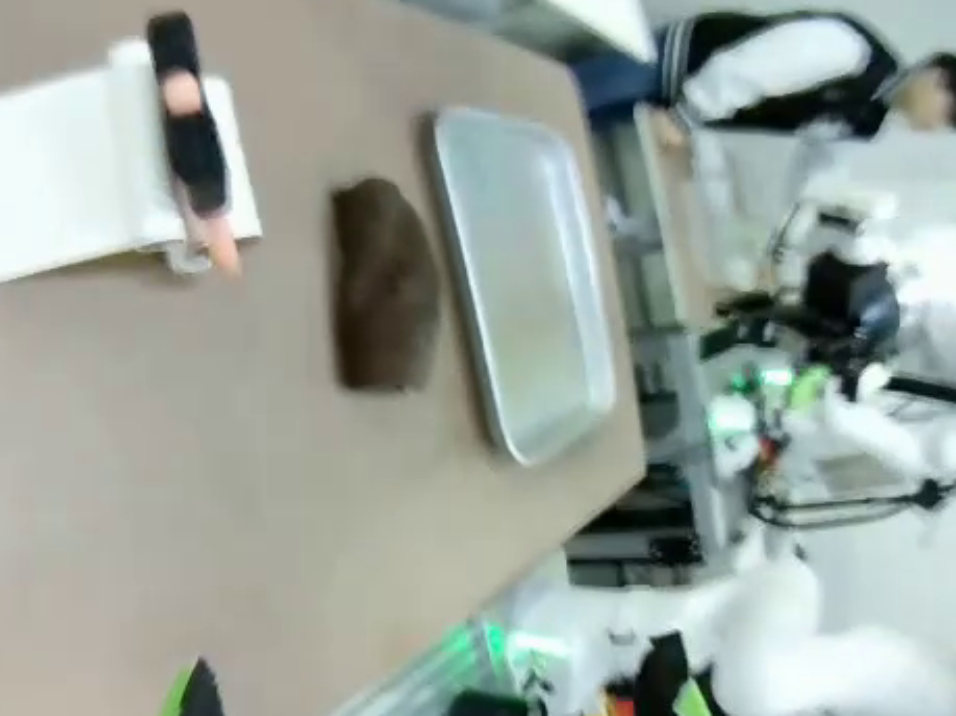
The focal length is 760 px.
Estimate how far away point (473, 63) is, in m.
0.770
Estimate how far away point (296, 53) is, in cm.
55.6
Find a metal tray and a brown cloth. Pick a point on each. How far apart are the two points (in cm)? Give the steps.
Metal tray: at (513, 188), depth: about 79.7 cm
Brown cloth: at (388, 309), depth: about 56.3 cm
Difference across the image: about 22.9 cm
Depth difference = 79.7 - 56.3 = 23.4 cm
Straight-line distance = sqrt(difference across the image^2 + depth difference^2) = sqrt(22.9^2 + 23.4^2) = 32.7 cm
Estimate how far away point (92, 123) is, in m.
0.353
